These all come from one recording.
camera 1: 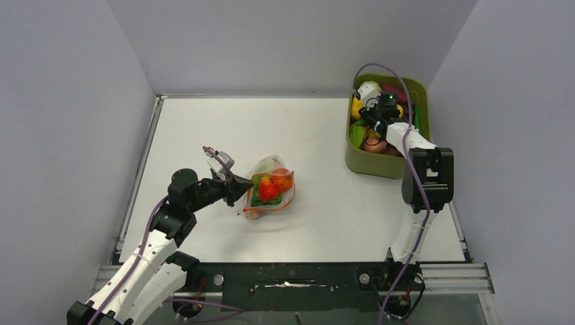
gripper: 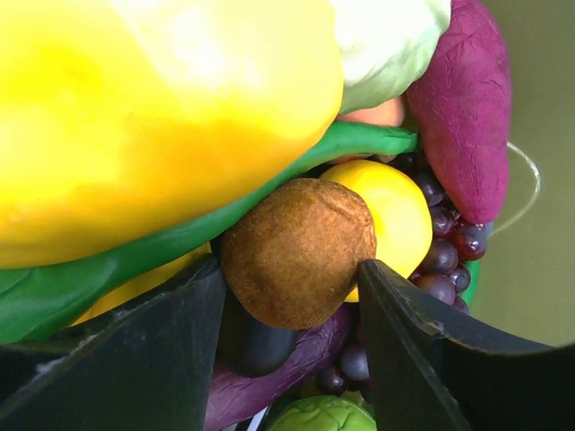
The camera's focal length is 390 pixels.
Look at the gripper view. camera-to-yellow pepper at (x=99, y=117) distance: 0.06 meters
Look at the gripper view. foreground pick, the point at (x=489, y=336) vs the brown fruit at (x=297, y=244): the point at (x=489, y=336)
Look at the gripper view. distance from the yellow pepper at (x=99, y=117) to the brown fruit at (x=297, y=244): 0.08 meters
